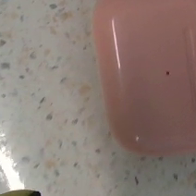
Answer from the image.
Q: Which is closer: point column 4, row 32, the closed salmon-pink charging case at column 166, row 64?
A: closed salmon-pink charging case at column 166, row 64
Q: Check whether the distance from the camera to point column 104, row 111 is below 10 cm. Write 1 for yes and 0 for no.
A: 0
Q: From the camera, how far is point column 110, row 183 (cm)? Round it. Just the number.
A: 14
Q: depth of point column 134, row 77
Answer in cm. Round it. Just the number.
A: 11
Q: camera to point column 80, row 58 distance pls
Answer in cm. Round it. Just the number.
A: 13
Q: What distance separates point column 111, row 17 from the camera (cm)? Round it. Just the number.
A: 11
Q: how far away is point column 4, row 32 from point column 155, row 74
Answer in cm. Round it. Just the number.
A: 6
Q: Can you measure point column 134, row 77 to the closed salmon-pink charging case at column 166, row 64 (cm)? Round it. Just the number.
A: 1
